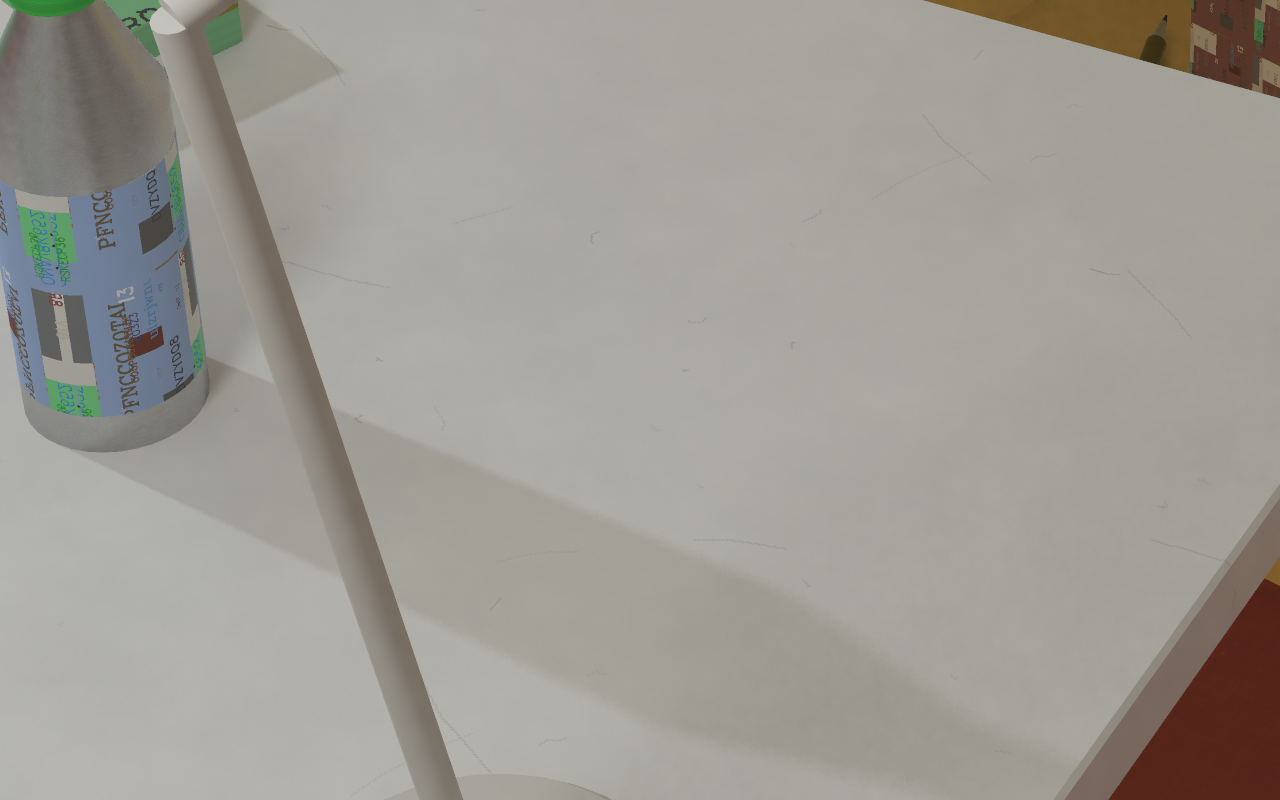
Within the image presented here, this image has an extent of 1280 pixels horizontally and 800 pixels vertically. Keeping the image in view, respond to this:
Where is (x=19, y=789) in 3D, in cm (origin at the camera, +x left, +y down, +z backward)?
(18.7, 11.7, -144.9)

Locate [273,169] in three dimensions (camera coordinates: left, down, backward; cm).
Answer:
(12.9, -8.1, -169.2)

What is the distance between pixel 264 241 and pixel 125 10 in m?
0.55

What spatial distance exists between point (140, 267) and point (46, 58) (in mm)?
80

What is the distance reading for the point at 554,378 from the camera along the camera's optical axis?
5.221 ft

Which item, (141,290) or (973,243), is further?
(973,243)

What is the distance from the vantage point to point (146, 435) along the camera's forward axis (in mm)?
1572

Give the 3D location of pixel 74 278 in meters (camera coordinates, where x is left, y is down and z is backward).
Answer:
(0.180, -0.039, -1.528)

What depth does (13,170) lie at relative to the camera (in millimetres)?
1508

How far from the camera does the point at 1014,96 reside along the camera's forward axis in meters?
1.70

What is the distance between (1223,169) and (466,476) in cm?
29.9

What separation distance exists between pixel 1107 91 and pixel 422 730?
0.49 meters

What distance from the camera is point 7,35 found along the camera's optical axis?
1501mm

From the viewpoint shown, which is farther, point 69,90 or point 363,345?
point 363,345

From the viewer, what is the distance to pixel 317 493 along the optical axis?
49.24 inches

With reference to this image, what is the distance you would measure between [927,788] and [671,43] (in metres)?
0.40

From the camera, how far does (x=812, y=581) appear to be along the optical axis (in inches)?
59.26

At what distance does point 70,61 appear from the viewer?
1492 millimetres

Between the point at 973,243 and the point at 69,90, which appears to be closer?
the point at 69,90

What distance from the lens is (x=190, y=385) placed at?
157.6cm

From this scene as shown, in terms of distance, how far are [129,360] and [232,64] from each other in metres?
0.22
